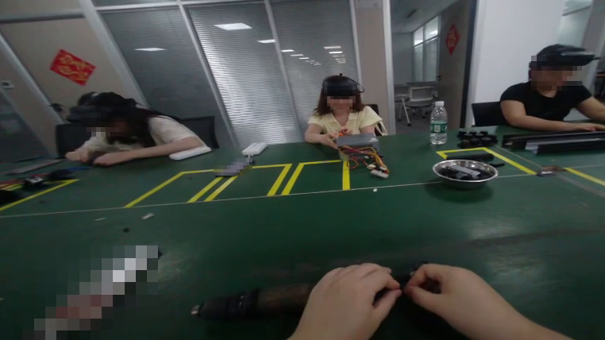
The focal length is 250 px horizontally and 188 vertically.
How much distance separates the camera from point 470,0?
1959 mm

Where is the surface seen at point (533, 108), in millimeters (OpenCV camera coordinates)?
(1297, -453, 1102)

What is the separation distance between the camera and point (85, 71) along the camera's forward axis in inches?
143.21

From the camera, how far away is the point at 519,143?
0.74m

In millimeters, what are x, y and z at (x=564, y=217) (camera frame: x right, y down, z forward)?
(517, 132, 402)

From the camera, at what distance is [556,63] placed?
838 millimetres

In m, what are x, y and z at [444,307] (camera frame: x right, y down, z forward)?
(0.159, 0.206, 0.270)

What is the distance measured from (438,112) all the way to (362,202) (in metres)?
0.64

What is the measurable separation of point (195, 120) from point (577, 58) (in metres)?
2.16

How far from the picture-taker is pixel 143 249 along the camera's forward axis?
586 millimetres

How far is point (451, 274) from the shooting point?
0.29 meters

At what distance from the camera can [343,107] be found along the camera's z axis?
1.29 m

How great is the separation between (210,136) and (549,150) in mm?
1857

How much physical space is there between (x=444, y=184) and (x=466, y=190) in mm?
63

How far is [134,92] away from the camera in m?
3.39

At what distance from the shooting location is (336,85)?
1185 mm

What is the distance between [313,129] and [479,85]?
8.030ft
